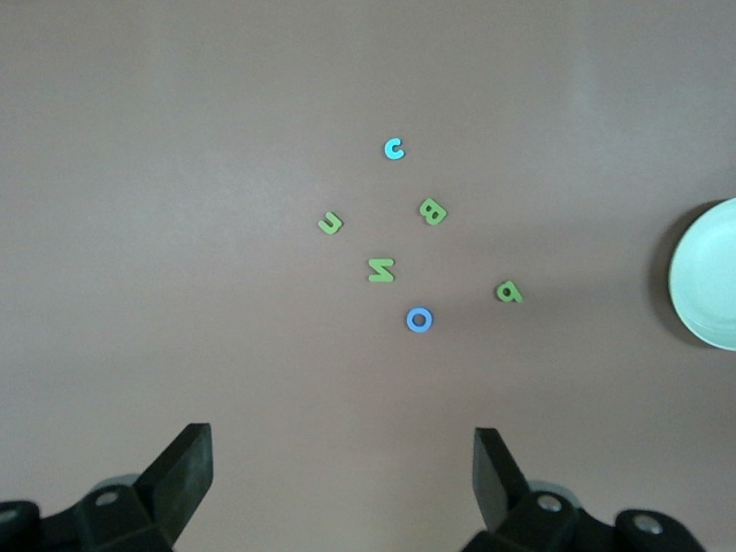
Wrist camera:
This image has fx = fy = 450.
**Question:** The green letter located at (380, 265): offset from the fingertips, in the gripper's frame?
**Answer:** Right by 2.1 centimetres / up by 4.6 centimetres / forward by 43.1 centimetres

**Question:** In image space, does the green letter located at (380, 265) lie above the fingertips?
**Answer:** Yes

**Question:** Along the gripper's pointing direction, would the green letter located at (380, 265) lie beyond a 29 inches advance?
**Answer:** No

